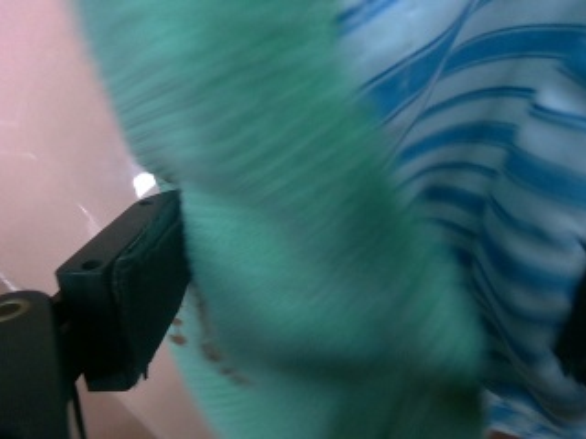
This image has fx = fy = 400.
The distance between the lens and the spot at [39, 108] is 0.128 m.
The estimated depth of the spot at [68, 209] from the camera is 0.132 m.
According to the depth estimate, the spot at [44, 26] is 0.123 m from the camera.
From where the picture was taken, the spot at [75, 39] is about 0.122 m away.
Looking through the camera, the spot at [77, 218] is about 0.132 m away.
